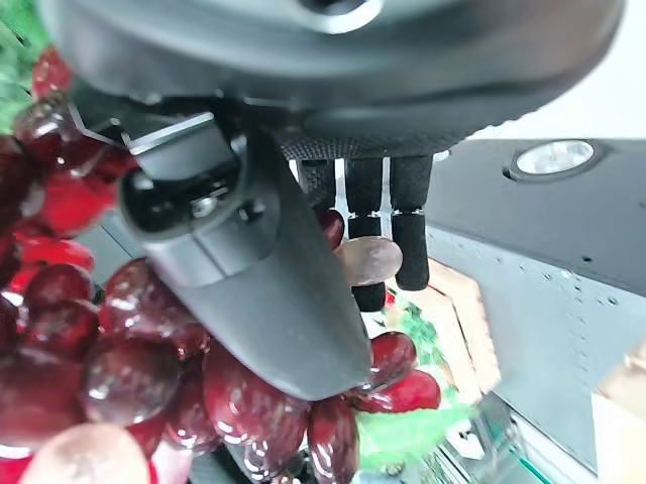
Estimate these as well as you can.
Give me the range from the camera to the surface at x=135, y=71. 4.6 cm
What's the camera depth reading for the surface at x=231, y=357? 8.3 cm
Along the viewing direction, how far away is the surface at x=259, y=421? 8.2 cm
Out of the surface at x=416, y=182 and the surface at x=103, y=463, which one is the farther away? The surface at x=416, y=182
